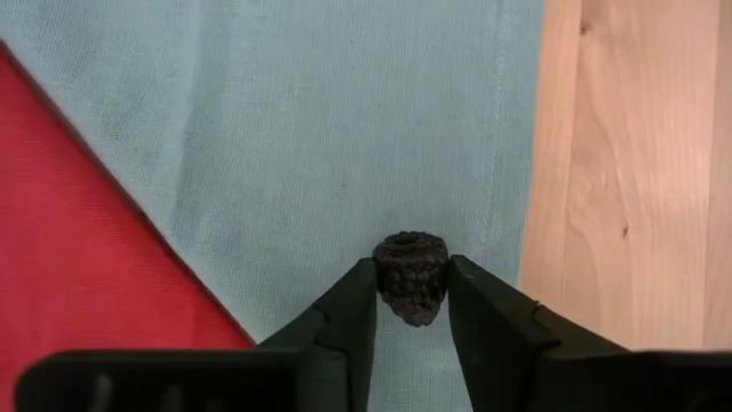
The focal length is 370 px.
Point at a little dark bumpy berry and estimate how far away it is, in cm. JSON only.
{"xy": [411, 276], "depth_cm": 9.7}
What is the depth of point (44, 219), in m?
0.105
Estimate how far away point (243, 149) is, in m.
0.113
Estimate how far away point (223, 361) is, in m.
0.035
